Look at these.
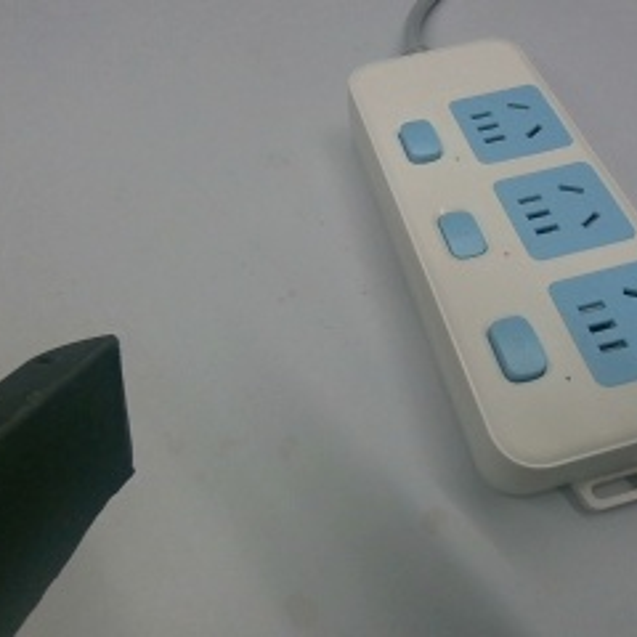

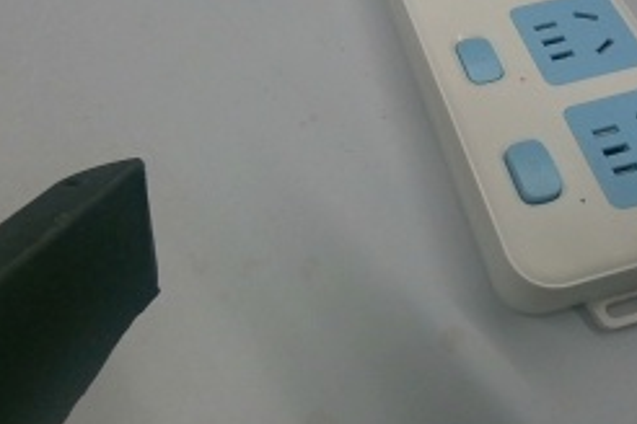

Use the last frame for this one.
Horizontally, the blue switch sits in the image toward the right.
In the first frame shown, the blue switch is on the right.
